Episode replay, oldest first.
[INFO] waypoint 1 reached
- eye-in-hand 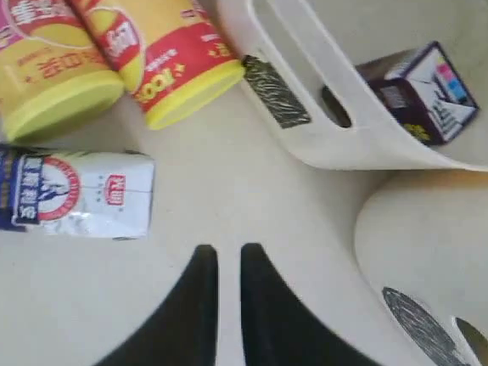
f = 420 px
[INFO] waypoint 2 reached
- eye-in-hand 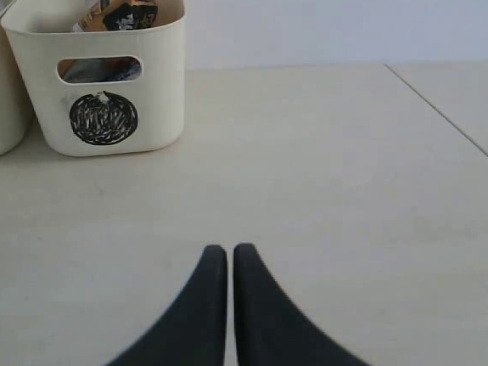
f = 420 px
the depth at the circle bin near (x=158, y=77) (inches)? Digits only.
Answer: 16.3
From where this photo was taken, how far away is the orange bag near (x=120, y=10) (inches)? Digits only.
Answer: 17.4
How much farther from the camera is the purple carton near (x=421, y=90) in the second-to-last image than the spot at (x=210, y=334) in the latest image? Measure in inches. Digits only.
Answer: 6.2
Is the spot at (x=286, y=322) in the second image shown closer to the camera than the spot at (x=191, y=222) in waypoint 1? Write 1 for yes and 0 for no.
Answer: 1
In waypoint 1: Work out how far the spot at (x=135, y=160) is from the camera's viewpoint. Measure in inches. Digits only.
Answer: 9.3
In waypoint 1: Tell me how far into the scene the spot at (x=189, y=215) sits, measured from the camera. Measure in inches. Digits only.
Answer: 11.3
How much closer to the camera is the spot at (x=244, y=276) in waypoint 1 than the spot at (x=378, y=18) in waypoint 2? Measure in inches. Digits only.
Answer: 21.3
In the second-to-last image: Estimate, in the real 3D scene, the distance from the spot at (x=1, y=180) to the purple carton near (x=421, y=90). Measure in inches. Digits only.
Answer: 9.0
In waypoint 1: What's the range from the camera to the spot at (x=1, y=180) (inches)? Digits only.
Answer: 8.5
